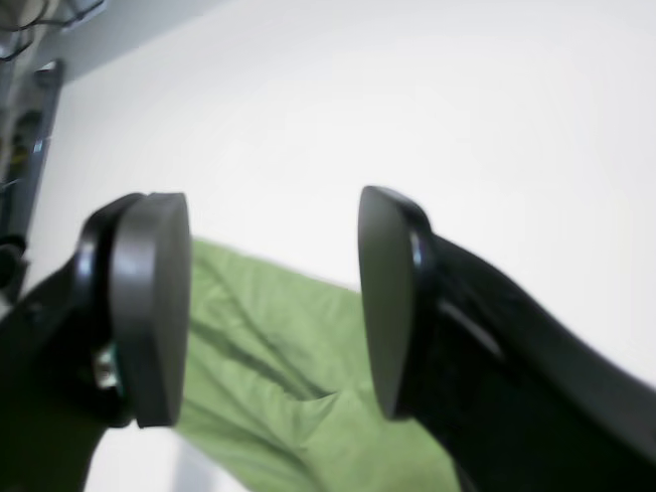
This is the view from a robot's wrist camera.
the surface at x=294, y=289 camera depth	14.8in
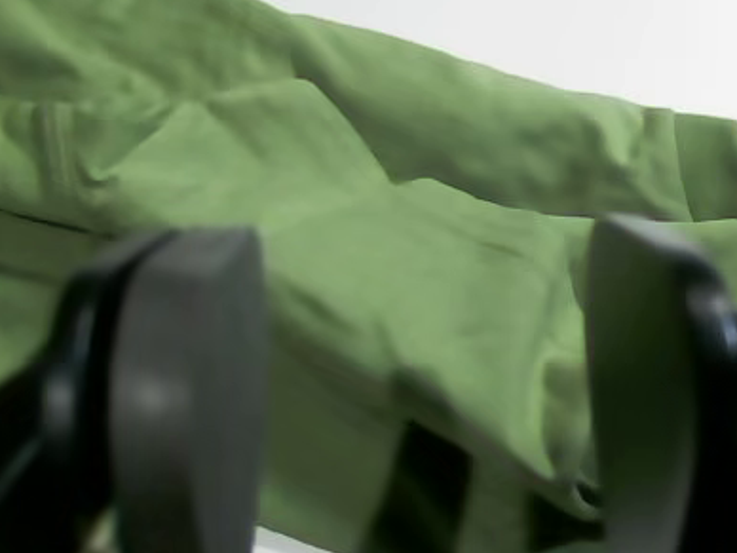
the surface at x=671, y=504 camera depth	3.5in
